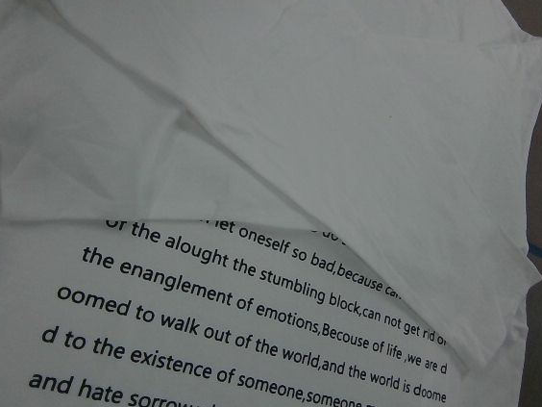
| point (148,123) camera distance | 28 cm |
| point (1,16) observed depth | 24 cm |
| camera range to point (295,23) | 35 cm |
| point (327,214) z-depth | 34 cm |
| point (381,47) or point (134,207) farther away | Point (381,47) |
| point (521,261) range from camera | 44 cm |
